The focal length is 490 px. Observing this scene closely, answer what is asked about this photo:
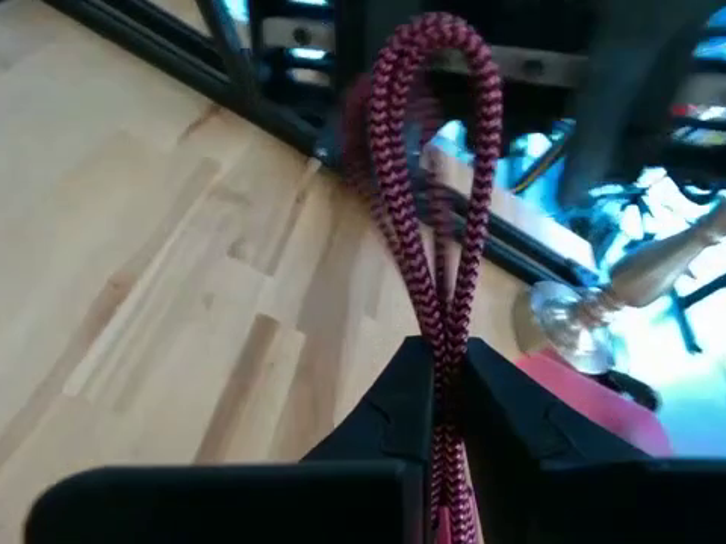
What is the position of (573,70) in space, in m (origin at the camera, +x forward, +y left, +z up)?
(0.156, -0.070, 0.067)

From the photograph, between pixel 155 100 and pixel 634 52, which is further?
pixel 155 100

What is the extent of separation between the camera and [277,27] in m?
0.177

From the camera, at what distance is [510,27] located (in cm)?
15.6

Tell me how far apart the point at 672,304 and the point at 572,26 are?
3459mm

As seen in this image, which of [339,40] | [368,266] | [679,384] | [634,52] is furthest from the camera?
[679,384]

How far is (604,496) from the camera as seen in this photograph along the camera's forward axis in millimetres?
40

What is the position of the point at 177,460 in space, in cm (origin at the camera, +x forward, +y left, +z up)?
(31.3, 11.4, -11.7)

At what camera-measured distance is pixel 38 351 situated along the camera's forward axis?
0.313 meters

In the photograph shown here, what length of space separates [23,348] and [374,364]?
24.8 centimetres

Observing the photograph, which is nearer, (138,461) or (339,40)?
(339,40)

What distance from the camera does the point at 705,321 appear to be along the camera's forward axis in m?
3.064

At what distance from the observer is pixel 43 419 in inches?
11.54

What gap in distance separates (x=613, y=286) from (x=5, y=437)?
0.516 m

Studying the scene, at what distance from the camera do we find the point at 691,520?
3.4 centimetres

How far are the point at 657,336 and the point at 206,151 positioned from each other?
2.896 metres

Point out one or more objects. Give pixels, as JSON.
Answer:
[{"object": "red-and-black braided USB cable", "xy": [431, 166]}]

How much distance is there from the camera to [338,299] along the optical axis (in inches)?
17.90
